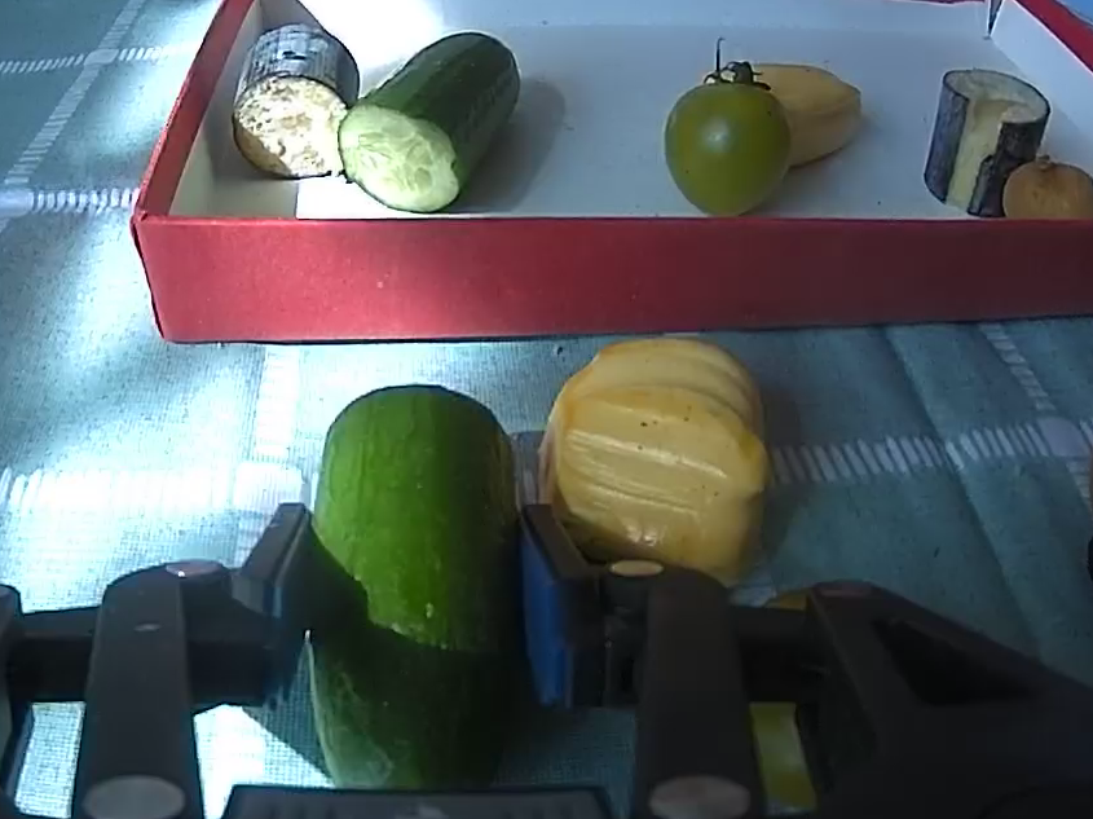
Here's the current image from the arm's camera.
**Pick the item nearer the photo's left edge: the green tomato at column 725, row 132 or the cut cucumber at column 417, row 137?**
the cut cucumber

**So that the arms' paths don't cross, which object should the left-hand arm in the image handle, the green tomato at column 725, row 132 or the cut cucumber?**
the cut cucumber

